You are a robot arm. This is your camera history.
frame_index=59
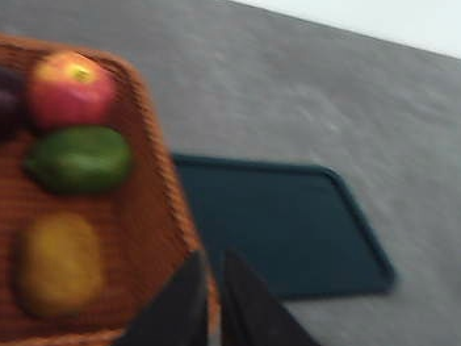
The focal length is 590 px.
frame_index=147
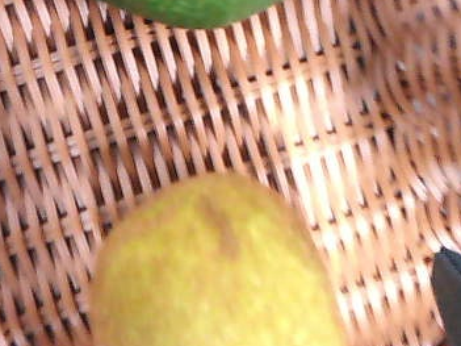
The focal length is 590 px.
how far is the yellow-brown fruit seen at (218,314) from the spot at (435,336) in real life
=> 3.5 inches
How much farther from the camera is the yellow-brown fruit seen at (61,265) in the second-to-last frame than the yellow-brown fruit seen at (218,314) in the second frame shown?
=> 10.1 inches
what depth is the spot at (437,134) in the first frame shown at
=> 36.6 inches
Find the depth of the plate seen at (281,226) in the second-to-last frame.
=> 23.7 inches
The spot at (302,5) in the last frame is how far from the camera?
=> 6.7 inches
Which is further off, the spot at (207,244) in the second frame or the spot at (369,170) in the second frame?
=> The spot at (369,170) in the second frame
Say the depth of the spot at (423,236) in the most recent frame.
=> 7.2 inches
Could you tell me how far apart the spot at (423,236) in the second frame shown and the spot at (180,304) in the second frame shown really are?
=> 3.5 inches
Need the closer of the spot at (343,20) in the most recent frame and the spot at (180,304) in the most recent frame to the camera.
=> The spot at (180,304) in the most recent frame
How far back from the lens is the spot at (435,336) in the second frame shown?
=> 7.4 inches
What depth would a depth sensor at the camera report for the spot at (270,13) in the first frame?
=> 37.9 inches
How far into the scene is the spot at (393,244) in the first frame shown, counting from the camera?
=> 26.7 inches
